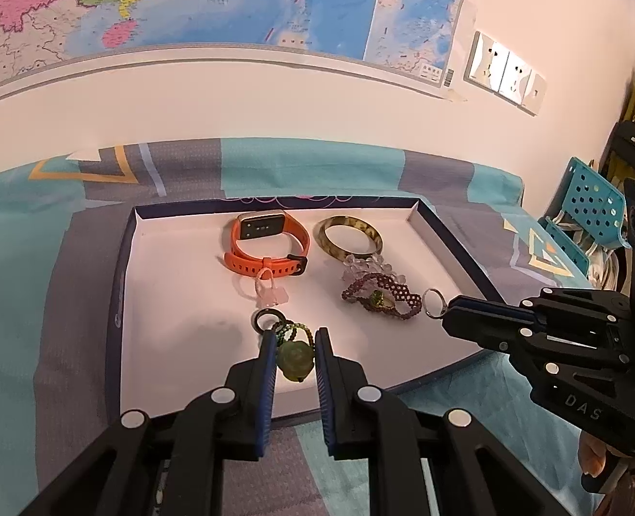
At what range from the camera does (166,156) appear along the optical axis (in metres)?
0.283

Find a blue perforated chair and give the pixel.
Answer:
[593,205]

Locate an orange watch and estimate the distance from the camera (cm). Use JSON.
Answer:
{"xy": [267, 246], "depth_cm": 25.5}

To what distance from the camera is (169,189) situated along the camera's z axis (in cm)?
30.9

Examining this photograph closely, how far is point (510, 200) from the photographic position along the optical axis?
1.792ft

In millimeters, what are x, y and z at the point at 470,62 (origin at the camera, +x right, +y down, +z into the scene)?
(240, -295, 336)

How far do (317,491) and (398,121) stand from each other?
16.66 inches

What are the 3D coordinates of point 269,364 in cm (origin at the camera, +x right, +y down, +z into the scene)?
(-1.6, 3.7, 9.7)

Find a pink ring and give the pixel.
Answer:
[267,289]

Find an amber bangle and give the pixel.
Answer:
(347, 236)

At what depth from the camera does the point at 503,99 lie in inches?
15.72

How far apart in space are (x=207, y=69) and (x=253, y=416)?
318 mm

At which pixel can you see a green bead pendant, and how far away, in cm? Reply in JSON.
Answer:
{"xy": [296, 362], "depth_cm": 12.0}

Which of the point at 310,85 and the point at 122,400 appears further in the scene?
the point at 310,85

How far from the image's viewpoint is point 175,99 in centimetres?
26.2

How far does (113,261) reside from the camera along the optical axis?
0.204 meters

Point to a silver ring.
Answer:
[432,302]

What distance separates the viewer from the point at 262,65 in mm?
272

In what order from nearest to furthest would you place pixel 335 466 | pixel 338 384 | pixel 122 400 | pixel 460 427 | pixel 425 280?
pixel 460 427, pixel 338 384, pixel 122 400, pixel 335 466, pixel 425 280

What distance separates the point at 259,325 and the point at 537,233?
1.671ft

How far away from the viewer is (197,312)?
0.192m

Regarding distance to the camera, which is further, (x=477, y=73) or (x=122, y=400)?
(x=477, y=73)

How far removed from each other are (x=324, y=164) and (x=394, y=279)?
0.191 meters
